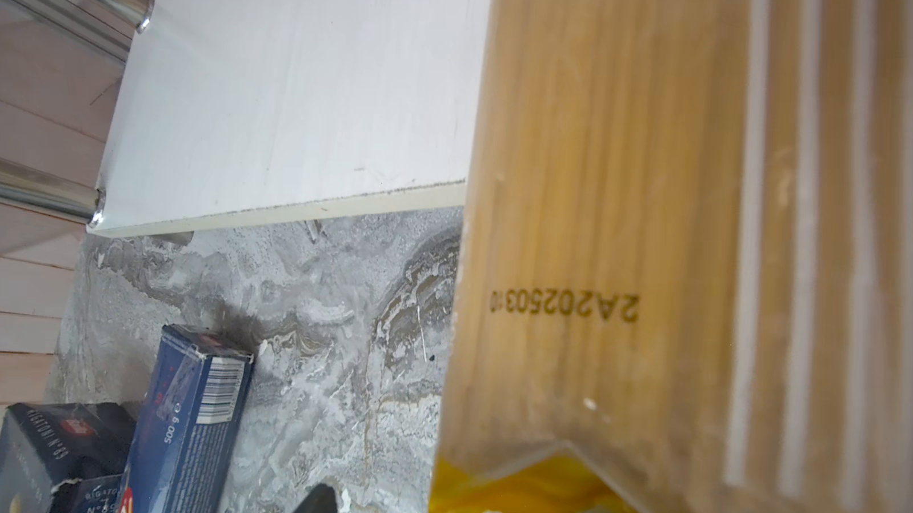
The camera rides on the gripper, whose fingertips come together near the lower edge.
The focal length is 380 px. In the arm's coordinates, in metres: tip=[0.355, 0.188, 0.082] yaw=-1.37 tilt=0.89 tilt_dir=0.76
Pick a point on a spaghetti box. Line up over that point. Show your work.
Spaghetti box: pixel (173, 479)
Spot straight below the gripper: (547, 462)
Offset right in the picture ≈ -0.223 m
Offset up in the picture ≈ -0.023 m
Picture right, in the arm's axes = (cos(yaw), sin(yaw)) = (cos(-1.37), sin(-1.37)) = (0.199, -0.980)
Picture up, in the arm's axes = (-sin(yaw), cos(yaw)) = (0.980, 0.199)
Move = offset right * picture right + offset up * picture up = -0.223 * (0.199, -0.980) + (-0.023) * (0.980, 0.199) = (-0.067, 0.214) m
New position = tip + move = (0.355, 0.188) + (-0.067, 0.214) = (0.288, 0.402) m
Distance to move = sqrt((-0.067)^2 + 0.214^2) = 0.224 m
Lined up before moving (within 0.02 m)? 0.224 >= 0.02, so no
